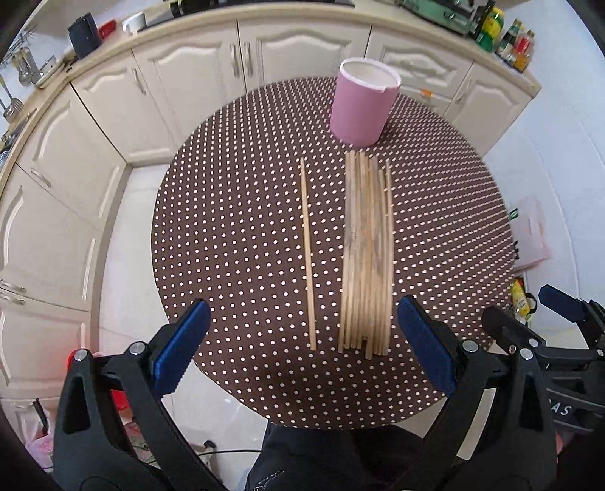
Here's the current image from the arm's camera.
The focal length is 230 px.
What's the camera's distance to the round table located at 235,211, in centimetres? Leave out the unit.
27.4
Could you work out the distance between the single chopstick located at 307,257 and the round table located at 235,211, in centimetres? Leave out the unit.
10.4
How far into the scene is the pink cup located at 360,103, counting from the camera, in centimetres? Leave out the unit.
25.1
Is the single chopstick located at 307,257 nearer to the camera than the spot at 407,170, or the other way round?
single chopstick located at 307,257
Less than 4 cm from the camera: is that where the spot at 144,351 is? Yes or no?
no
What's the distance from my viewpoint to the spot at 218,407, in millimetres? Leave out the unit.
715
